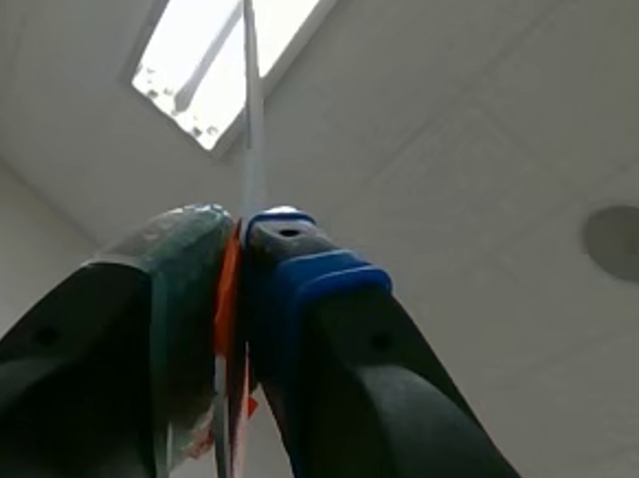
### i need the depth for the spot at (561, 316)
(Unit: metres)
1.77

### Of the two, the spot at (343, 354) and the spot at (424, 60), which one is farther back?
spot at (424, 60)

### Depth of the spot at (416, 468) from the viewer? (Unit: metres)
0.07

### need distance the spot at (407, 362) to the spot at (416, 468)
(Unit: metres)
0.02

